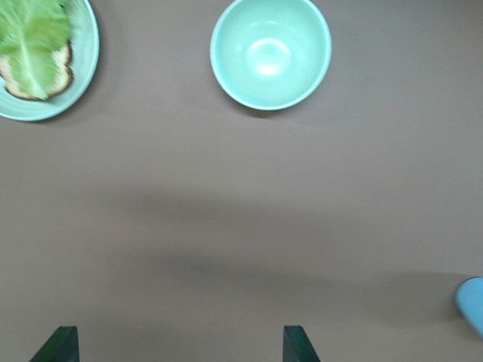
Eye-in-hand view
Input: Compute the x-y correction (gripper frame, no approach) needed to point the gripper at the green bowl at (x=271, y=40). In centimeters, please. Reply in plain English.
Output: In the gripper frame, pointing the fingers straight at the green bowl at (x=271, y=40) calls for a shift of 9.1 cm right and 22.1 cm up.
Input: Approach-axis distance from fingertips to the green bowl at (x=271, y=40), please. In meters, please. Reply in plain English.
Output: The forward offset of the green bowl at (x=271, y=40) from the gripper's fingertips along the approach axis is 0.324 m.
